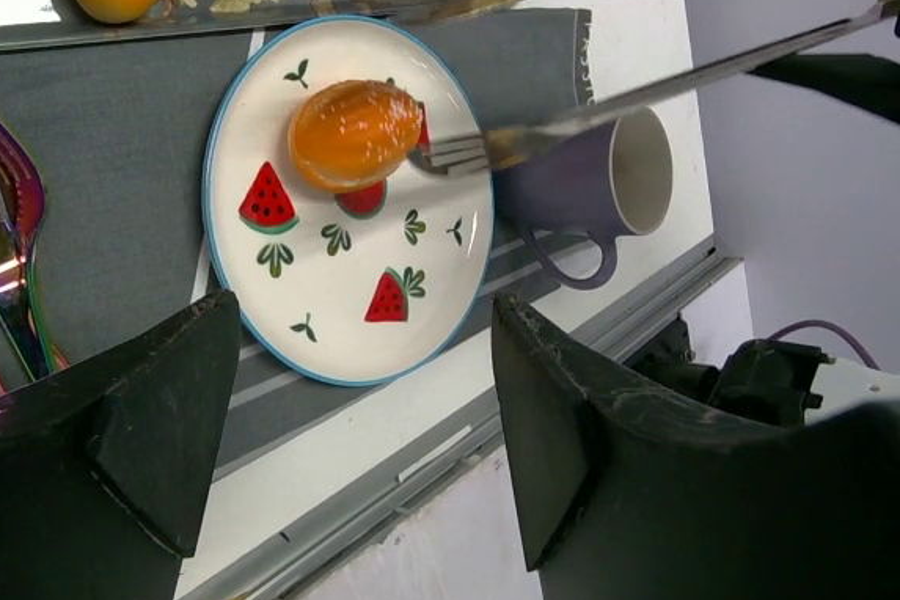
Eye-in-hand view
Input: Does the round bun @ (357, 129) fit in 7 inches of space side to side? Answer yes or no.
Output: yes
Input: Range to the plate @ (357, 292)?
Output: approximately 14.0 inches
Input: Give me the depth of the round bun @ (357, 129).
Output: approximately 12.0 inches
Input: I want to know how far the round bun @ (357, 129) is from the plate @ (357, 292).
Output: approximately 3.9 inches
